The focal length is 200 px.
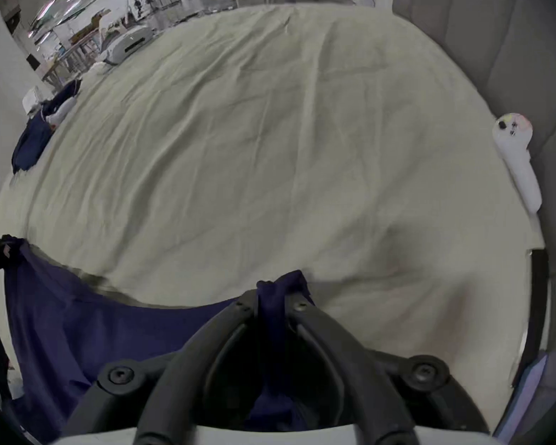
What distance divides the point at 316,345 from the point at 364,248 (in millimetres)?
80

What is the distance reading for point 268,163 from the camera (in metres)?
0.153

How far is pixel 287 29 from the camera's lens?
0.832 feet

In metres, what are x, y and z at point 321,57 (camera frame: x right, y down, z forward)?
(0.060, -0.217, 0.204)

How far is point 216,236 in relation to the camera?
0.453 ft

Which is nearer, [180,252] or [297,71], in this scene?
[180,252]

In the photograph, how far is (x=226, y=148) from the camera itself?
162mm

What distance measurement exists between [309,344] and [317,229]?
79mm

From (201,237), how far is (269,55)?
25.6 cm

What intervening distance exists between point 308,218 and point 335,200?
23mm

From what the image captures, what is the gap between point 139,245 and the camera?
141 millimetres

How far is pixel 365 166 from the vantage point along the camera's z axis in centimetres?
14.5

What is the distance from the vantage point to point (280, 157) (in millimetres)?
154

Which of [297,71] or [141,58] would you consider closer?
[297,71]

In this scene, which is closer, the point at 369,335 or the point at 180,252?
the point at 369,335

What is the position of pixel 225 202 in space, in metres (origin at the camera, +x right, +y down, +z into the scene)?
(-0.039, -0.014, 0.146)

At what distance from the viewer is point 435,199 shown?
0.130 meters

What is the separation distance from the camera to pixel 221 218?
0.466 feet

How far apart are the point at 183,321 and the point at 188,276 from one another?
0.035 metres

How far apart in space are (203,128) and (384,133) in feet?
0.563

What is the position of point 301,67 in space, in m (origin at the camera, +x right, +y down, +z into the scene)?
(0.030, -0.188, 0.197)

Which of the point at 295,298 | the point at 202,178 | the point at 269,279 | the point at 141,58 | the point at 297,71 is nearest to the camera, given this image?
the point at 295,298

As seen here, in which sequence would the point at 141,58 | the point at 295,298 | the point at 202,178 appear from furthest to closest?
the point at 141,58 > the point at 202,178 > the point at 295,298
